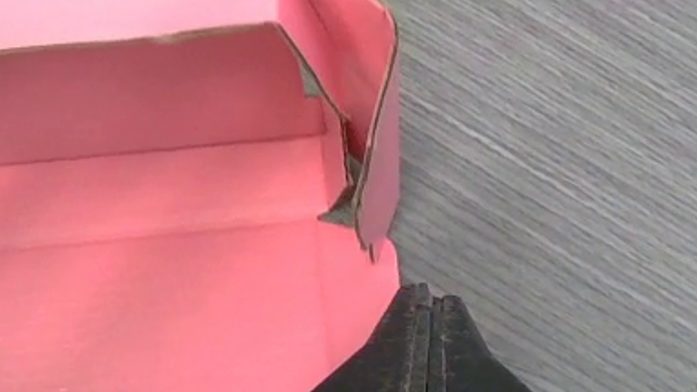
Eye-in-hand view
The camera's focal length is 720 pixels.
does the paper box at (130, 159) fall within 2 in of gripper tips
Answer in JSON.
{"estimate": false}
